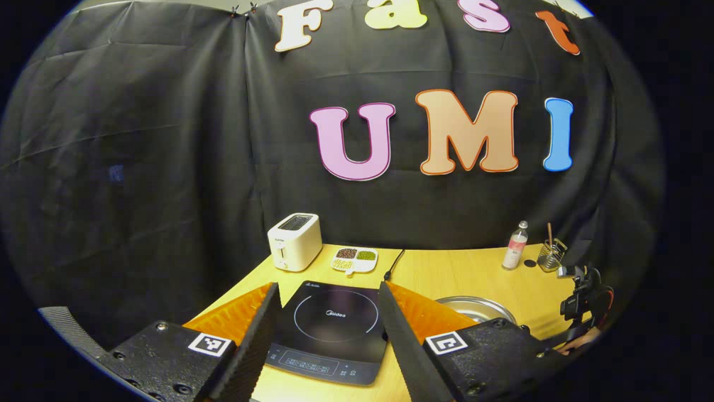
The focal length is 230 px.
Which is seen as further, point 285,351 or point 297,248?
point 297,248

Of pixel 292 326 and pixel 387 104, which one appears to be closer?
pixel 292 326

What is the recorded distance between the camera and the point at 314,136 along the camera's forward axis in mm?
757

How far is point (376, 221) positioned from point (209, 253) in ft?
2.052

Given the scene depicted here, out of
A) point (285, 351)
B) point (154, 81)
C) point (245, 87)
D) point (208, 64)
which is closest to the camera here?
point (285, 351)

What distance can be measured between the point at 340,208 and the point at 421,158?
356mm

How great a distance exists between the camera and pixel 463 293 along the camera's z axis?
21.69 inches

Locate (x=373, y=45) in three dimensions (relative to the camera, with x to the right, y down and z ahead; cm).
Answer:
(7.6, -57.6, 58.6)

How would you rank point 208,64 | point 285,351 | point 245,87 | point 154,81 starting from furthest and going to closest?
point 245,87
point 208,64
point 154,81
point 285,351

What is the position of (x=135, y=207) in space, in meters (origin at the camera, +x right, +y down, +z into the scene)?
(-0.654, 0.038, 0.435)

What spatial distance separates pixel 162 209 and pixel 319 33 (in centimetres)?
87.8

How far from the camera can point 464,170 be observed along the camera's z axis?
26.79 inches

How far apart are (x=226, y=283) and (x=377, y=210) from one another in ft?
2.182

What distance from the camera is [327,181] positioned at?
81.0 centimetres

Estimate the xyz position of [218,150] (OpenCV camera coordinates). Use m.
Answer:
(-0.491, -0.201, 0.681)

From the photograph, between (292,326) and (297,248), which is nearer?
(292,326)

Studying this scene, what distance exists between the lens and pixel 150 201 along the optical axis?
48.3 centimetres

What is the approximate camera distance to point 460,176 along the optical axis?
69.2cm

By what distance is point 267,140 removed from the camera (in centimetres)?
80.4

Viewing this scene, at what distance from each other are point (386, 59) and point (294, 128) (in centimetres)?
43.1

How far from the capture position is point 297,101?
2.362 ft

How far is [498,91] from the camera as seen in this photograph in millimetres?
547

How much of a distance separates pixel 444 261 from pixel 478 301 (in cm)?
30.4
